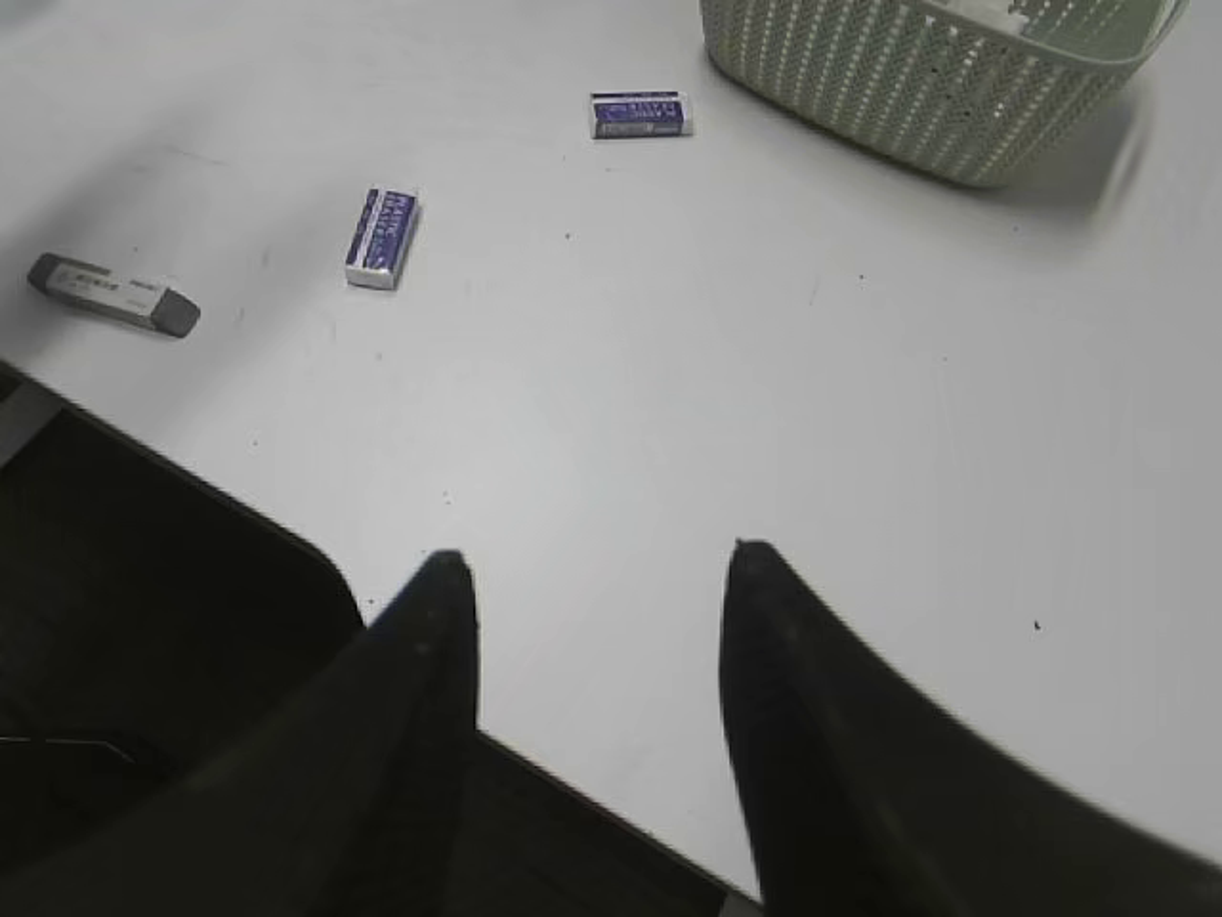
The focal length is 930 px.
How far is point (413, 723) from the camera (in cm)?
8.3
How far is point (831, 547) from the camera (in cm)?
34.9
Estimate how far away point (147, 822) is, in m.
0.064
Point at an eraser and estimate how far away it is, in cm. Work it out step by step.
Location: (117, 295)
Edges: (28, 270), (196, 321)
Apparent size = sqrt((196 - 28)**2 + (321 - 270)**2) = 176 px
Real size ~ 6.5 cm
Depth = focal length * real size / apparent size = 930 * 6.5 / 176 = 34.3 cm
